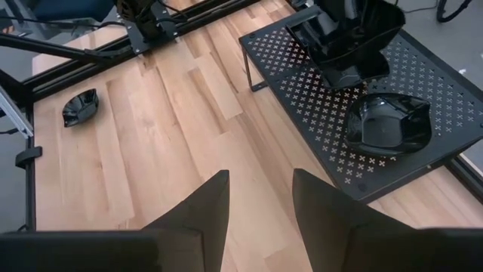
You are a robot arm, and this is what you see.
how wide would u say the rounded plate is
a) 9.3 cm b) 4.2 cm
a) 9.3 cm
